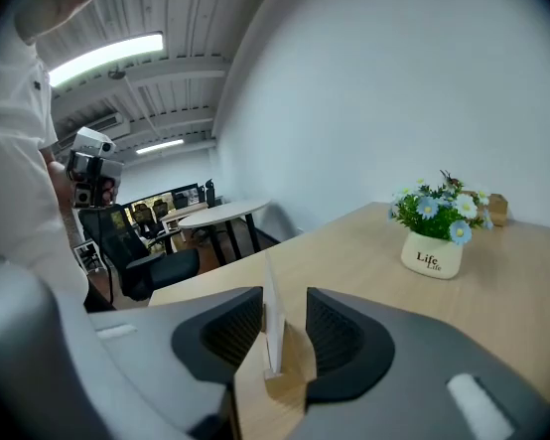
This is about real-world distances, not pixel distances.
### How far is it from pixel 385,265 over to pixel 378,102?
approximately 72.0 cm

### What's the camera depth reading for pixel 210,269?
approximately 201.7 cm

### Tell me the distance from the camera to pixel 378,102.
approximately 48.9 cm

### What's the spatial distance between pixel 339,338 and pixel 214,279?
approximately 37.4 cm

### Depth of pixel 357,106 from the viewer?
approximately 58.6 cm

